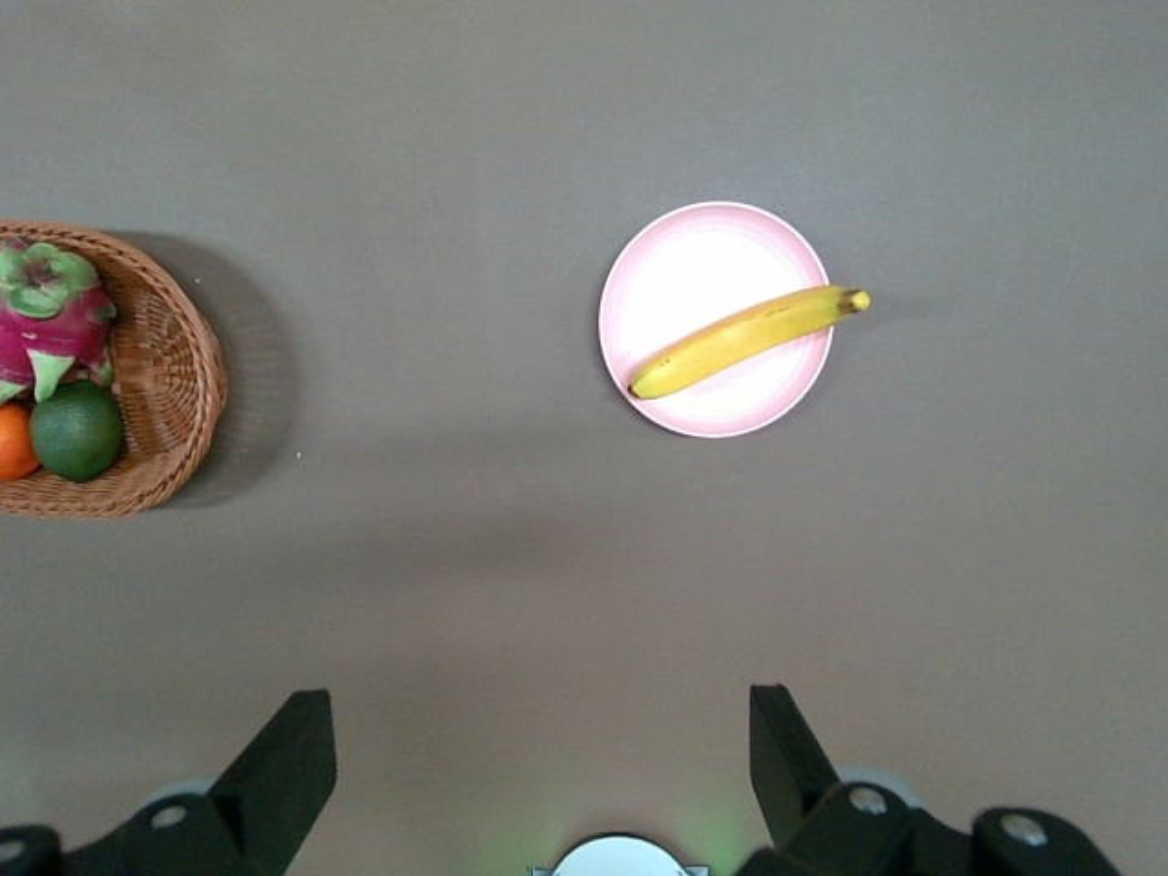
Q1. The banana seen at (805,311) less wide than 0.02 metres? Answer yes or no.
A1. no

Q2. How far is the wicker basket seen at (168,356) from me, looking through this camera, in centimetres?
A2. approximately 62.3 centimetres

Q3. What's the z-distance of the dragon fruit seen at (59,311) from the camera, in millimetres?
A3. approximately 529 millimetres

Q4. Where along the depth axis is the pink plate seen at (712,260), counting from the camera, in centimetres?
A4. approximately 59.9 centimetres

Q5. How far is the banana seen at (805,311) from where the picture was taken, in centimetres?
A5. approximately 56.5 centimetres

